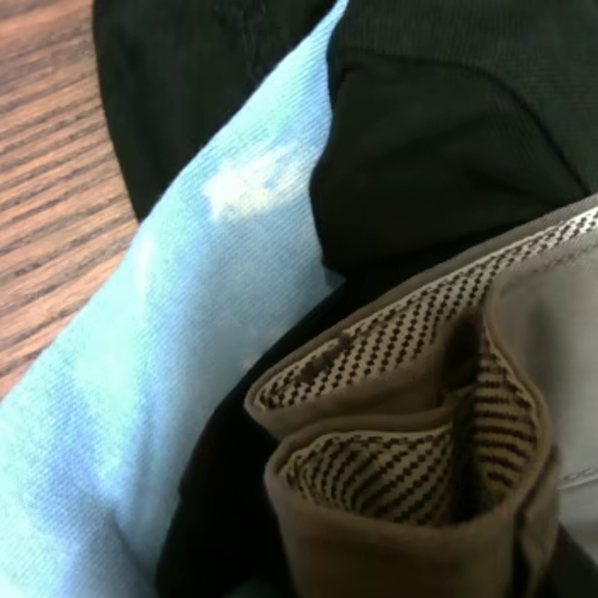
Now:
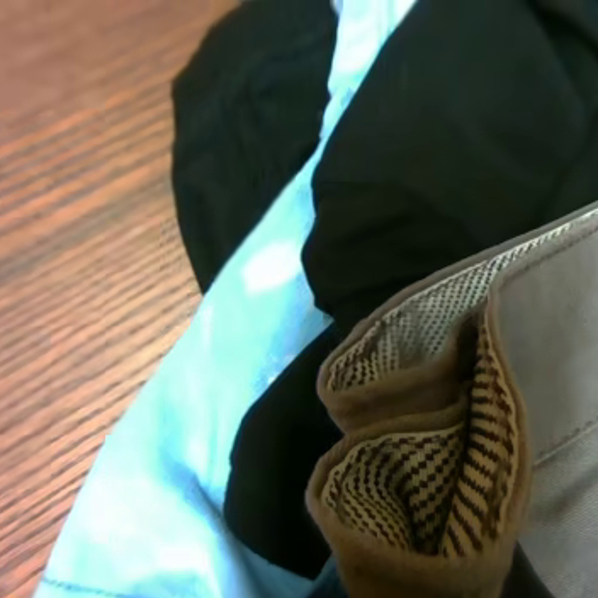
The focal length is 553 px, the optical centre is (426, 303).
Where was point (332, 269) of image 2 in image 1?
[353, 199]
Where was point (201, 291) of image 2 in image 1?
[135, 218]
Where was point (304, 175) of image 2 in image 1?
[316, 43]
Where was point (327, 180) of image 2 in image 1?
[354, 49]
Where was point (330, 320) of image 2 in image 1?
[341, 280]
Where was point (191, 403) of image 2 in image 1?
[109, 397]
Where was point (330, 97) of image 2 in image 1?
out of view
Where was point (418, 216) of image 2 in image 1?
[498, 121]
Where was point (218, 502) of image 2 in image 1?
[148, 557]
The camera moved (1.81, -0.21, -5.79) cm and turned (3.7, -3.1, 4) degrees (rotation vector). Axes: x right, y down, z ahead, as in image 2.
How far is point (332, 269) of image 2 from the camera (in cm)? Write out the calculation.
Match in image 1: (353, 199)
Lens distortion: small
With the camera's turn undone = (353, 199) rotated by (-3.7, 3.1, -4) degrees = (378, 240)
Parallax in x = 378 - 332 = 46 px
Pixels from centre = 378 - 426 = -48 px
Depth = (focal length * move right - pixels from centre * move ahead) / parallax = (553 * 1.81 - (-48) * (-5.79)) / 46 = (1000.93 - 277.92) / 46 = 723.01 / 46 = 15.7 cm
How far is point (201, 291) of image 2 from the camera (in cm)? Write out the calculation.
Match in image 1: (135, 218)
Lens distortion: small
With the camera's turn undone = (135, 218) rotated by (-3.7, 3.1, -4) degrees = (170, 275)
Parallax in x = 170 - 201 = -31 px
Pixels from centre = 170 - 426 = -256 px
Depth = (focal length * move right - pixels from centre * move ahead) / parallax = (553 * 1.81 - (-256) * (-5.79)) / (-31) = (1000.93 - 1482.24) / (-31) = -481.31 / (-31) = 15.5 cm
